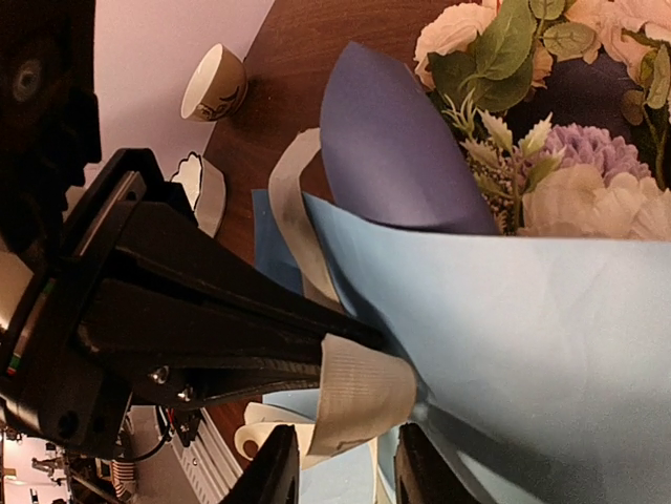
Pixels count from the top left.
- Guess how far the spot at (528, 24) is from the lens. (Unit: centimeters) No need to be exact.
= 13
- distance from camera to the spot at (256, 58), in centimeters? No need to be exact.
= 47
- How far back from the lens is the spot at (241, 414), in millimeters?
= 324
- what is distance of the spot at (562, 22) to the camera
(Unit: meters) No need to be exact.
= 0.13
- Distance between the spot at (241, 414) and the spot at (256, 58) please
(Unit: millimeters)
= 475
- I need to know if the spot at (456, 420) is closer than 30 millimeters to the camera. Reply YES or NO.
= NO
